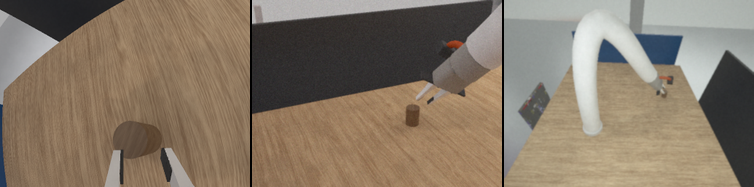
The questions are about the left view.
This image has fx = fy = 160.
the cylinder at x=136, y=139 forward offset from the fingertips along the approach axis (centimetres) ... 2.3
